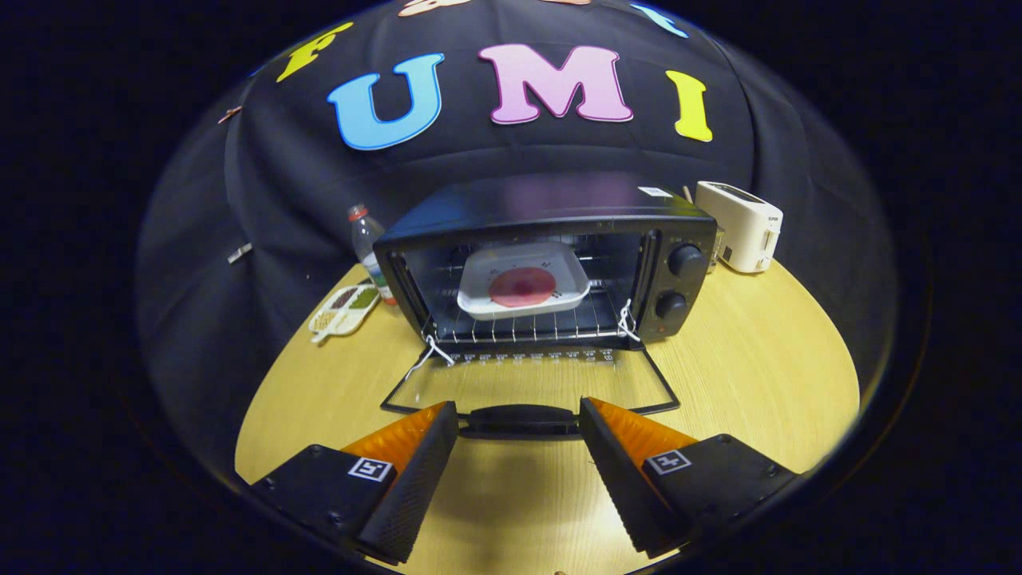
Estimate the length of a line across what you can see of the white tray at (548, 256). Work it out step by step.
Physical span ≈ 16.0 cm
Opposite edges: (459, 288), (583, 272)
Span in the image = √((583 - 459)² + (288 - 272)²) = 125 px
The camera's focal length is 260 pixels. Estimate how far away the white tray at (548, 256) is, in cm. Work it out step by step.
Depth = focal length · physical span / span in the image = 260 · 16.0 / 125 = 33.3 cm
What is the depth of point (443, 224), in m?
0.228
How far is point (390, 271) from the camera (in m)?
0.247
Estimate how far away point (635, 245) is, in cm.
24.2
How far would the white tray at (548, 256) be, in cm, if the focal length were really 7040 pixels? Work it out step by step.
Depth = focal length · physical span / span in the image = 7040 · 16.0 / 125 = 901.1 cm
